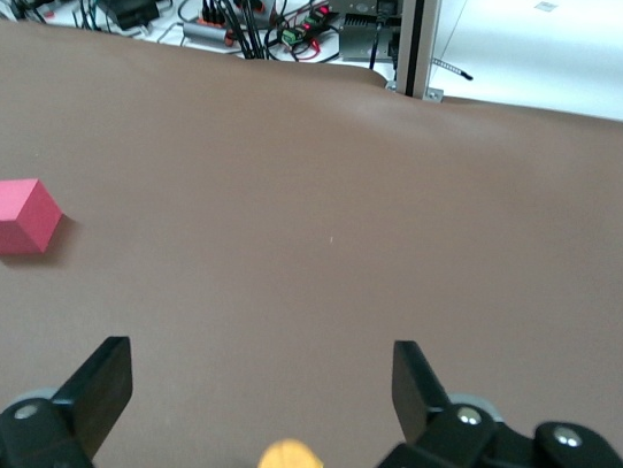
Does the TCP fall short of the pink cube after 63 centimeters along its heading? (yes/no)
No.

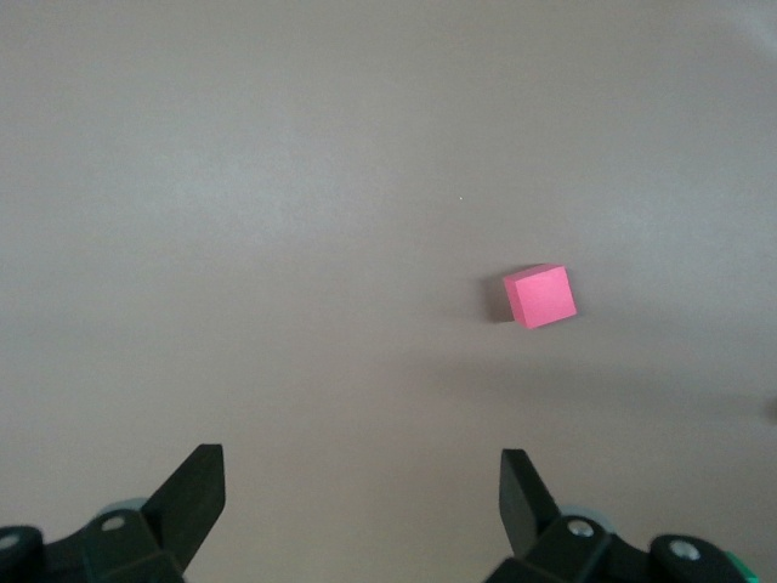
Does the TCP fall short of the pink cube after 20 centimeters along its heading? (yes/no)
Yes.

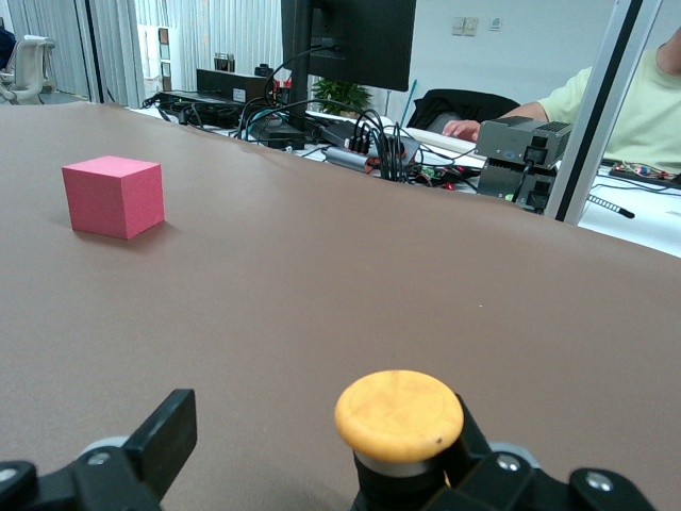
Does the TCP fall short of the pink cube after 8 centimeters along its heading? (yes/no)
Yes.

